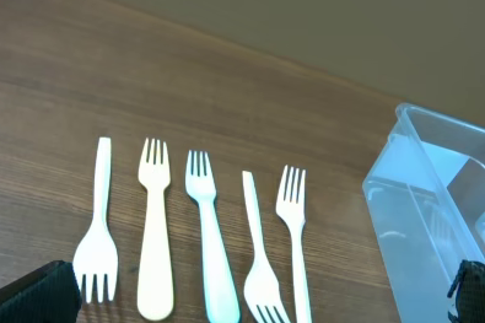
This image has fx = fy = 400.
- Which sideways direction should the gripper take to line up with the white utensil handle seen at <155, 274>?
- left
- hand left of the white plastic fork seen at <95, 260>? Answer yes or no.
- no
